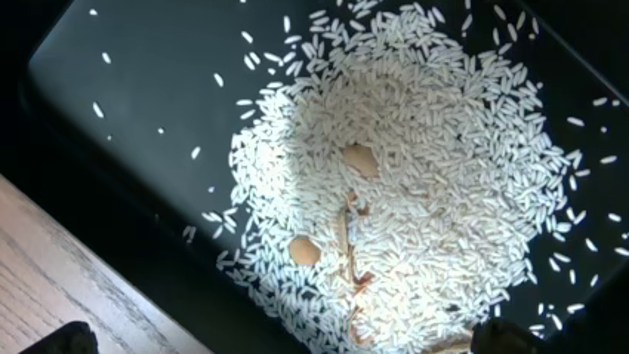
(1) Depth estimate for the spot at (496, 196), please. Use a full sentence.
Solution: In this image, the depth of the spot at (496, 196) is roughly 20.5 cm.
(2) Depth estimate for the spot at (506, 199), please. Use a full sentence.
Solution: In this image, the depth of the spot at (506, 199) is roughly 20.5 cm.
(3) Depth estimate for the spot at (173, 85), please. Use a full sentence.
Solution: In this image, the depth of the spot at (173, 85) is roughly 19.7 cm.
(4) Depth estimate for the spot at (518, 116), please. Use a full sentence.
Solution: In this image, the depth of the spot at (518, 116) is roughly 20.1 cm.
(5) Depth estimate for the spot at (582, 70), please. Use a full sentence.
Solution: In this image, the depth of the spot at (582, 70) is roughly 20.0 cm.
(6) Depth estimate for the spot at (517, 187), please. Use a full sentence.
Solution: In this image, the depth of the spot at (517, 187) is roughly 20.5 cm.
